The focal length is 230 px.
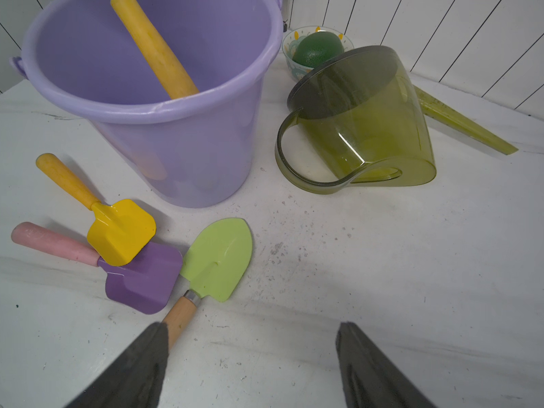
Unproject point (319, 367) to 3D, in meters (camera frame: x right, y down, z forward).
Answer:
(0.048, 0.158, 0.241)

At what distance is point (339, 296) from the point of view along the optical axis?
10.80 inches

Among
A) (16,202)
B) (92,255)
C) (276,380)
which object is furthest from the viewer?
(16,202)

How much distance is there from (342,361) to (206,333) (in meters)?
0.194

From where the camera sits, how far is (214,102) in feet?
0.500

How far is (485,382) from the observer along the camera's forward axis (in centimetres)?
25.1

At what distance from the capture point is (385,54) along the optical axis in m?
0.302

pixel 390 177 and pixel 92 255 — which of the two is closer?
pixel 92 255

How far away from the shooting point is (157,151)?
181 millimetres

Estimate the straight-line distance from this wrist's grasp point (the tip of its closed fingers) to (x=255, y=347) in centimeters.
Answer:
17.5

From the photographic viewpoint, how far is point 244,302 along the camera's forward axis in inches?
10.31

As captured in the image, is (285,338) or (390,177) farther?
(390,177)

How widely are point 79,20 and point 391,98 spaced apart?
1.124 feet

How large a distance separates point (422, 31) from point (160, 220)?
1.853 ft

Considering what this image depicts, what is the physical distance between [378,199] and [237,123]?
0.236m

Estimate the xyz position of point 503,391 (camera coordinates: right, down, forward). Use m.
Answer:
(0.229, 0.174, 0.249)

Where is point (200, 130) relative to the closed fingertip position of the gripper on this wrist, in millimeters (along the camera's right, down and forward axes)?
(-48, -104, 77)

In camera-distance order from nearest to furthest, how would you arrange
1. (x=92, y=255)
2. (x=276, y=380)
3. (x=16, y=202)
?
(x=276, y=380) → (x=92, y=255) → (x=16, y=202)

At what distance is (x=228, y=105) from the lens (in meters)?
0.169

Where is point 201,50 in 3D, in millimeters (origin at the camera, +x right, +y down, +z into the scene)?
(-93, -186, 291)

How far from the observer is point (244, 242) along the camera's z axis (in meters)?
0.289

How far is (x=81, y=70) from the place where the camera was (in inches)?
8.18

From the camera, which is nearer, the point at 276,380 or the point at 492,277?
the point at 276,380

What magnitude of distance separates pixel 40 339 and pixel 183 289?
15.6 cm

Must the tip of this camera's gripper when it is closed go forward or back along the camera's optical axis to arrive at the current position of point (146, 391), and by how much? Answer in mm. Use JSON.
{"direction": "back", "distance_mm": 19}

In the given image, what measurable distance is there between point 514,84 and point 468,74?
69 mm

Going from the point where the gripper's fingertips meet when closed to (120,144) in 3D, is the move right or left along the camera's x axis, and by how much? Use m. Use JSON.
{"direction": "left", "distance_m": 0.116}
